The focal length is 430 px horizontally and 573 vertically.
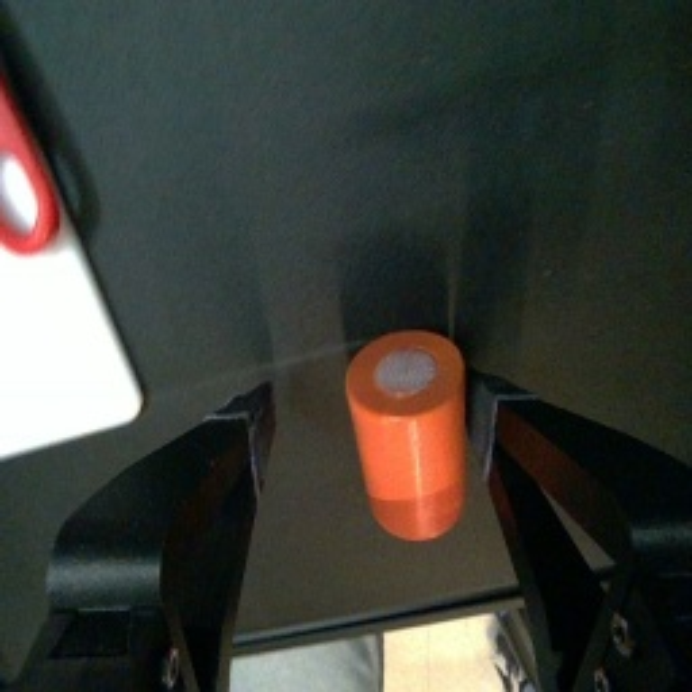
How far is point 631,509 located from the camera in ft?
0.237

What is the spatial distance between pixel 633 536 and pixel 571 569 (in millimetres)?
40

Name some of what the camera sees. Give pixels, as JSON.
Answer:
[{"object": "orange cylinder", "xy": [409, 433]}]

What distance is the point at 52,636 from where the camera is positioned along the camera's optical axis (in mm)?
68

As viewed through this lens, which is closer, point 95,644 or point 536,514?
point 95,644

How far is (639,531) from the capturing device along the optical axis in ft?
0.233

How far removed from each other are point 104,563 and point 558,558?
0.102m

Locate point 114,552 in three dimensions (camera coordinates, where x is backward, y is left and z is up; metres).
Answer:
(-0.070, 0.039, -0.026)

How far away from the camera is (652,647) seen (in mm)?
67

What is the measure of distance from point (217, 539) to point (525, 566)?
80 mm

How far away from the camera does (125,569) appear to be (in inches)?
2.73

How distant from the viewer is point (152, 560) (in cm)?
7.0

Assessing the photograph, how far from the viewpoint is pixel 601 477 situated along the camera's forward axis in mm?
80

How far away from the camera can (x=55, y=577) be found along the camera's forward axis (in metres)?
0.069

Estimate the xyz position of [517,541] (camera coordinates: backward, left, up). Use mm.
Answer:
(-111, -45, -39)
